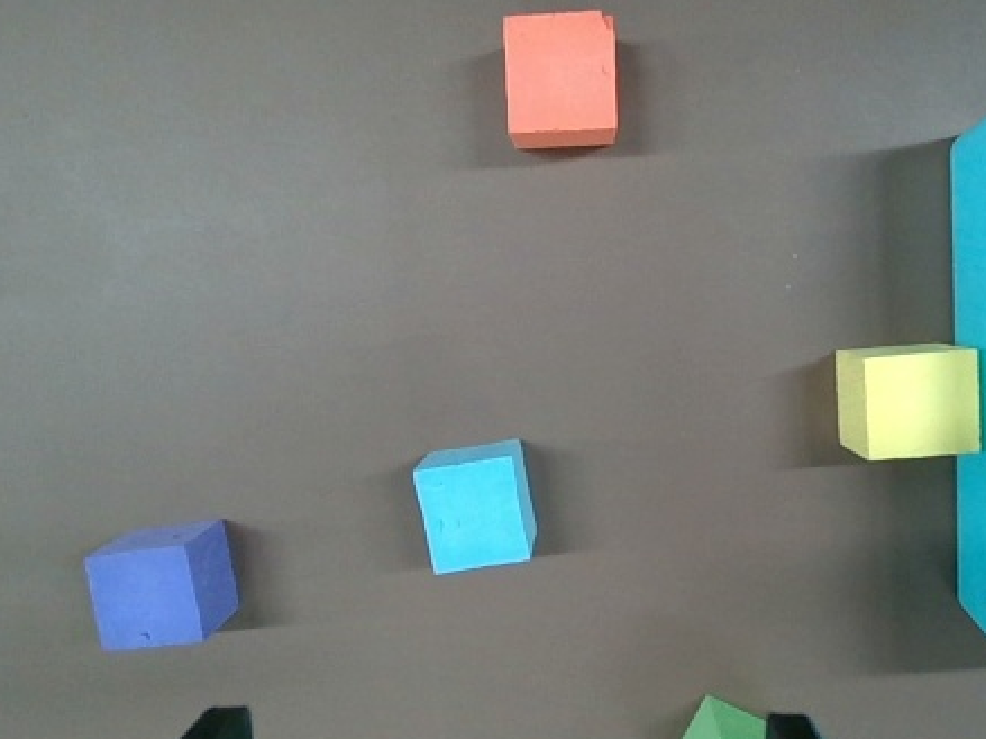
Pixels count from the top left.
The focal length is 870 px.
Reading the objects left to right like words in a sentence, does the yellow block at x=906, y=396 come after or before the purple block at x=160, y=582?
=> after
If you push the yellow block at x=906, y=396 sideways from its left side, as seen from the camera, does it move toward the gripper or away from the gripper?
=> away from the gripper
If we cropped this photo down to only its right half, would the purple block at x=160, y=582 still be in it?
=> no
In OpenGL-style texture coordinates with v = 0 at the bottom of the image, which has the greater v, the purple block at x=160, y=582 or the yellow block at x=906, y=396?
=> the yellow block
